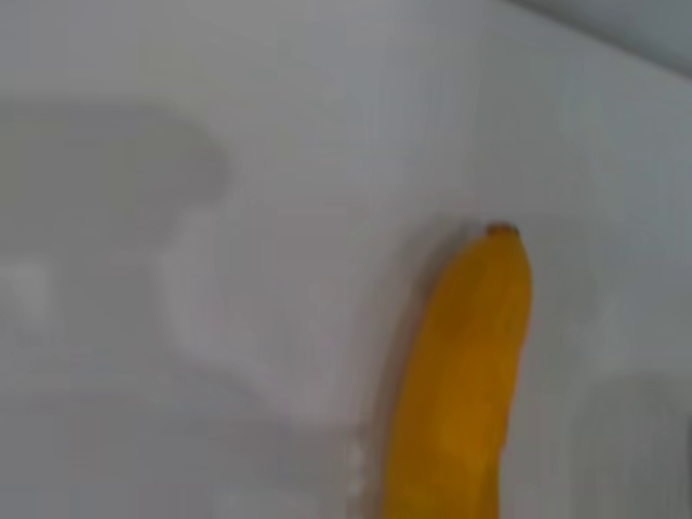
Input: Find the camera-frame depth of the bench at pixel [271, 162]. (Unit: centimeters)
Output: Close to 27.2 centimeters.
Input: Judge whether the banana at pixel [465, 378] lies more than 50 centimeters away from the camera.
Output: no
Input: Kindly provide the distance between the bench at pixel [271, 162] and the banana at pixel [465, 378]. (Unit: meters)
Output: Roughly 0.118 meters in a straight line.
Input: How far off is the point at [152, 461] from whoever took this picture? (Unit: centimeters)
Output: Close to 23.0 centimeters.
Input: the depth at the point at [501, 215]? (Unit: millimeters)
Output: I'd estimate 329 millimeters.
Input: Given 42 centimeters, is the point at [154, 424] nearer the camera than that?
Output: yes
